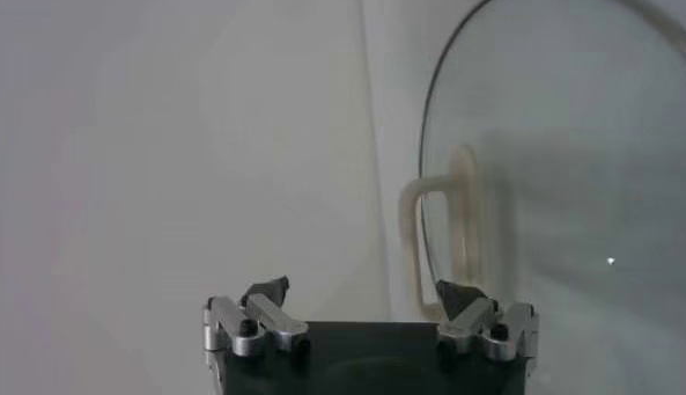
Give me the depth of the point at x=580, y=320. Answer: About 18.2 cm
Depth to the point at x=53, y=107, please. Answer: About 46.6 cm
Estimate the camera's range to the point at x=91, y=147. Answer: About 48.1 cm
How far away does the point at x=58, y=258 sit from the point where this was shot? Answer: About 49.6 cm
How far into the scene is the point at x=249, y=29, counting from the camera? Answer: About 48.8 cm
